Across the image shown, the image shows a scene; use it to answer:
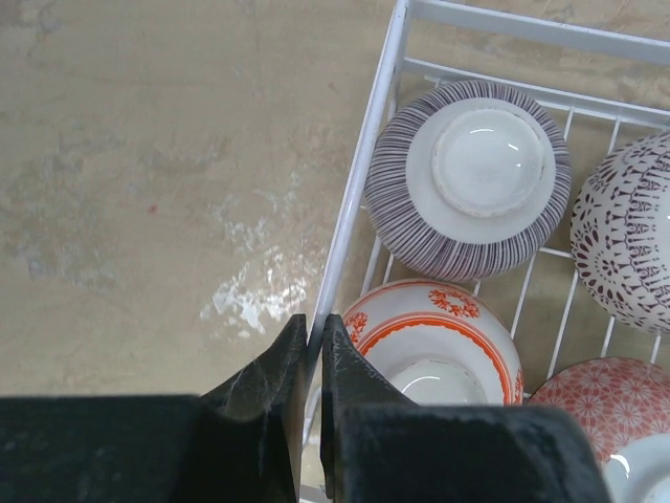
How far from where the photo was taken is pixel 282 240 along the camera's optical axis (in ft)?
0.952

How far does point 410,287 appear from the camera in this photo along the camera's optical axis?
0.701ft

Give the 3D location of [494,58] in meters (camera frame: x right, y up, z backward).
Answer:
(0.107, 0.136, -0.279)

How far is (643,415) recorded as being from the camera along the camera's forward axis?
0.190m

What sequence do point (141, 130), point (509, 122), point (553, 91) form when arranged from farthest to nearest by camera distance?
point (141, 130) > point (553, 91) > point (509, 122)

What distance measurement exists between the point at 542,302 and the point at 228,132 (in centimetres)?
25.1

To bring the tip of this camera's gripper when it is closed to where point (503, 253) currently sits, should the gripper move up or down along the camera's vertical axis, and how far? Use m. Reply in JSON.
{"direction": "up", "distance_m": 0.026}

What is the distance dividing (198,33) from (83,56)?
91mm

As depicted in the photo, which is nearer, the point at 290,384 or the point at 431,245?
the point at 290,384

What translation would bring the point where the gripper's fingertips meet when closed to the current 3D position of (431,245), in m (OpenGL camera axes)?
(0.053, 0.029, -0.054)

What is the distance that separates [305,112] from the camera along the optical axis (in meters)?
0.289

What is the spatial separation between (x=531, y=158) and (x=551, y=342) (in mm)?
151

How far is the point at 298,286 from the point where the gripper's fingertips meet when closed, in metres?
0.143

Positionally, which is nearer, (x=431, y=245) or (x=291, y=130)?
(x=431, y=245)

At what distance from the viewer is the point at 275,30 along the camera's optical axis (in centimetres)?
29.1

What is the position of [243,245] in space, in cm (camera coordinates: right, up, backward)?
(-7.0, 0.7, -29.2)

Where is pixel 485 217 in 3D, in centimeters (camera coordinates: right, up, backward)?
(6.8, 1.8, -19.0)

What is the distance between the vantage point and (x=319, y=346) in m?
0.139

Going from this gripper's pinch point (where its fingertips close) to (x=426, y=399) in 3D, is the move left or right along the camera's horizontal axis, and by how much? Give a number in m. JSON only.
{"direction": "right", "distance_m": 0.046}

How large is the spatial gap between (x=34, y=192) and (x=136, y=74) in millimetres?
118

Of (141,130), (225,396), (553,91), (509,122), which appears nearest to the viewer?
(225,396)

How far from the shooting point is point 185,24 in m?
0.297

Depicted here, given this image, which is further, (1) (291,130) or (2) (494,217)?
(1) (291,130)

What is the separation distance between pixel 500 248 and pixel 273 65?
8.10 inches

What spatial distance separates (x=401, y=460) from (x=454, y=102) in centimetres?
19.2

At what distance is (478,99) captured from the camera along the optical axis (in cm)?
19.3

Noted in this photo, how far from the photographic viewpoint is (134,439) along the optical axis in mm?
32
